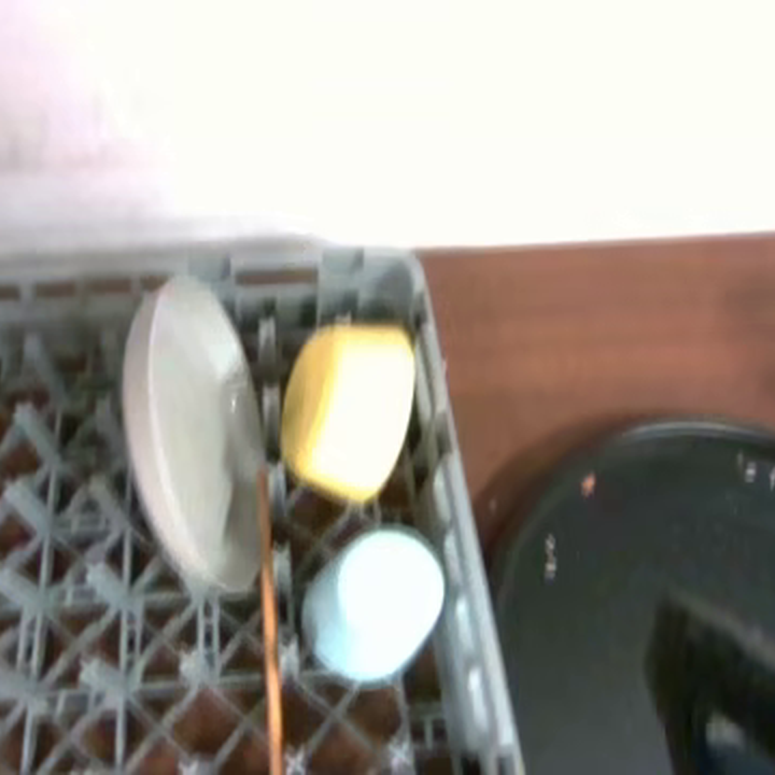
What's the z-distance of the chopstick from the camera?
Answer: approximately 462 mm
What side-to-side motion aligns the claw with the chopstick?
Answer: left 34 mm
